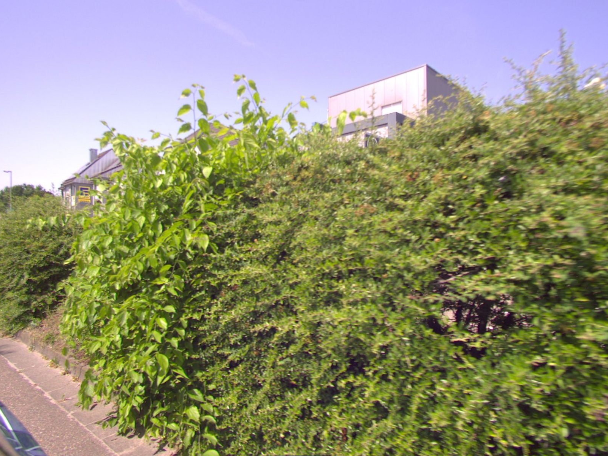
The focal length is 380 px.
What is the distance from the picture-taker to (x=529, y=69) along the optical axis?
1.85 metres

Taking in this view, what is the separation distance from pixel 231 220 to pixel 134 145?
68 cm

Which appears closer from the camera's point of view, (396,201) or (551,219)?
(551,219)

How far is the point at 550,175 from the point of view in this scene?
1345 mm

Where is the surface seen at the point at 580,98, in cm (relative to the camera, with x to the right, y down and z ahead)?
(103, -47, 142)

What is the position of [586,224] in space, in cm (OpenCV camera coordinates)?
(87, -1, 117)

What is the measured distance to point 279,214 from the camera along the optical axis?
236 cm

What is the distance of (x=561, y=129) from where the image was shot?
4.45ft

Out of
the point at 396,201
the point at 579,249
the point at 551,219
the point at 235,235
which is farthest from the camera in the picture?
the point at 235,235

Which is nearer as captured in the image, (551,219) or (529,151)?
(551,219)

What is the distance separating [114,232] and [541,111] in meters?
3.13

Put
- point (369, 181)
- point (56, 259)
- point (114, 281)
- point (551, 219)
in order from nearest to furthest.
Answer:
point (551, 219) < point (369, 181) < point (56, 259) < point (114, 281)

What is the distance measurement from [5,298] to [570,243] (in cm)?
720

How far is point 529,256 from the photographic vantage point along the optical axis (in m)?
1.31

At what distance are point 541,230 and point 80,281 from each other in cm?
717

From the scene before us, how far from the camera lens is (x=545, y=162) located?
1.39 m

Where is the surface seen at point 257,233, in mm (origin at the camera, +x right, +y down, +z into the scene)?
(-290, 32, 2346)

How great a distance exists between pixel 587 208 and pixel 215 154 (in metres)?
37.1

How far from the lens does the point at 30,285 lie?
569cm

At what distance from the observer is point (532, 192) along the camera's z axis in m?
1.36

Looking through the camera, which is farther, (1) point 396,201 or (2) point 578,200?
(1) point 396,201

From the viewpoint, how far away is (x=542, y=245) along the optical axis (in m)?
1.24

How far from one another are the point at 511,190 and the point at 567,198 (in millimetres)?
192
